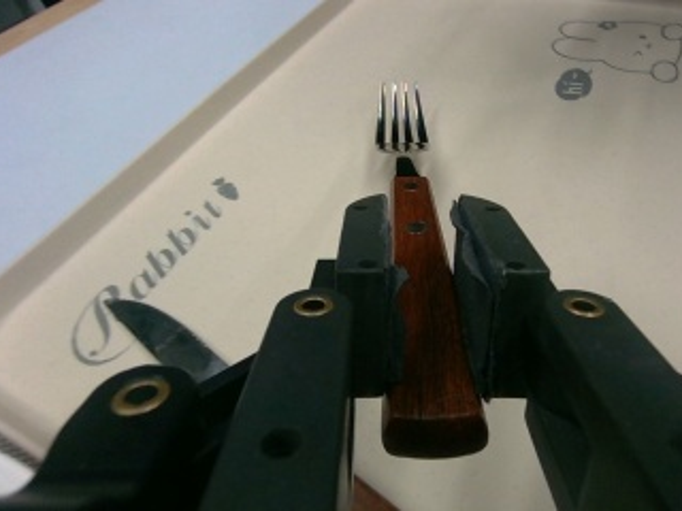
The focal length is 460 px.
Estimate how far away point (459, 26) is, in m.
0.311
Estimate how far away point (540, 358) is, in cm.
7.6
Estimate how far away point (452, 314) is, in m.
0.097
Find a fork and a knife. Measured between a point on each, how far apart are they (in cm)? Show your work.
Fork: pixel (433, 422), depth ≈ 7.9 cm
Knife: pixel (171, 341), depth ≈ 17.2 cm
Gap across the image ≈ 8.9 cm
Depth gap = 17.2 − 7.9 = 9.3 cm
Distance = √(gap across the image² + depth gap²) = √(8.9² + 9.3²) = 12.9 cm
